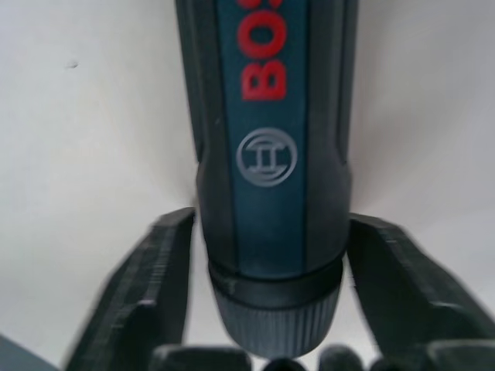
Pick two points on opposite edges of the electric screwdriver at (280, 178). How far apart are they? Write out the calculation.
Real span ≈ 3.6 cm
Endpoints: (196, 178), (349, 178)
Apparent span = 349 − 196 = 153 px
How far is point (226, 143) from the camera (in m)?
0.062
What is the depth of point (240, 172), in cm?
6.3
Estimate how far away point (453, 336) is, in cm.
5.9
